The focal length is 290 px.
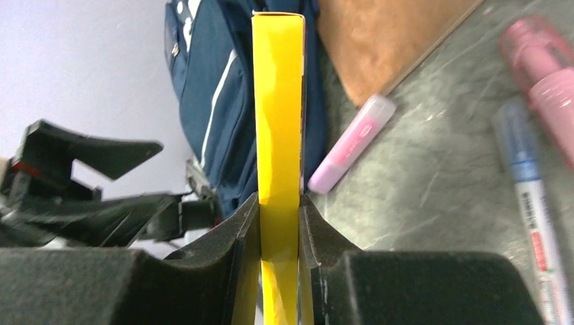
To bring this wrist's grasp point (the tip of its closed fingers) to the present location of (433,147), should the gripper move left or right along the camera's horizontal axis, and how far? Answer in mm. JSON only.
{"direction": "right", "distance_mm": 105}

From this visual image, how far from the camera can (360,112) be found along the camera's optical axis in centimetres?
24.0

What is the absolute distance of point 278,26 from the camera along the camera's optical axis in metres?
0.097

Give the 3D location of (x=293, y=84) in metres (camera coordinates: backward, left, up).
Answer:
(-0.104, 0.000, 0.027)

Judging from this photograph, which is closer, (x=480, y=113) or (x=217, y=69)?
(x=480, y=113)

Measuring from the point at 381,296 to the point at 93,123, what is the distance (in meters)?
0.868

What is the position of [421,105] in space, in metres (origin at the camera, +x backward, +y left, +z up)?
(-0.213, -0.094, 0.040)

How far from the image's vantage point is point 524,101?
158 millimetres

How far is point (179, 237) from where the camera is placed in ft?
1.820

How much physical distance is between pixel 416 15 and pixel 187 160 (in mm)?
779

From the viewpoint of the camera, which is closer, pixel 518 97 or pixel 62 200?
pixel 518 97

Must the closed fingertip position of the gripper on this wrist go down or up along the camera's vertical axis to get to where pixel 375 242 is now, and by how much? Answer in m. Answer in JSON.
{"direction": "down", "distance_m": 0.052}

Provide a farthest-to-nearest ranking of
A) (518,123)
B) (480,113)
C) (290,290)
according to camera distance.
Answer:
(480,113), (518,123), (290,290)

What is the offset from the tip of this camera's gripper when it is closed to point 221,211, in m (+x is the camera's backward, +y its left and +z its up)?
(-0.430, 0.134, -0.081)

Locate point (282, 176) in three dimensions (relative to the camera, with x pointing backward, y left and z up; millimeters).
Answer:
(-115, 4, -6)

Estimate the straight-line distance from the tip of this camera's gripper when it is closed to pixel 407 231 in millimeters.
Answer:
128

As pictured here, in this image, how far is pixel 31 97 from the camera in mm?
658

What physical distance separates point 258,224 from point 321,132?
0.187m

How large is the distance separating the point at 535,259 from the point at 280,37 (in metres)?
0.166

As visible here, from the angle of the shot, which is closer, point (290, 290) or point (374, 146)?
point (290, 290)

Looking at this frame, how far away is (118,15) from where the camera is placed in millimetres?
712

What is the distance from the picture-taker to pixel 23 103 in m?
0.652

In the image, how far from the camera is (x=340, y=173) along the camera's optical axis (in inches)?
10.95

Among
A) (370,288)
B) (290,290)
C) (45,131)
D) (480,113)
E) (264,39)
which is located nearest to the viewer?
(370,288)

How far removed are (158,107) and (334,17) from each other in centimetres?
66.4

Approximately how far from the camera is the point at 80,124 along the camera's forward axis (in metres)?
0.713

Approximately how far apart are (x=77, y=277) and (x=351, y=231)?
267 mm
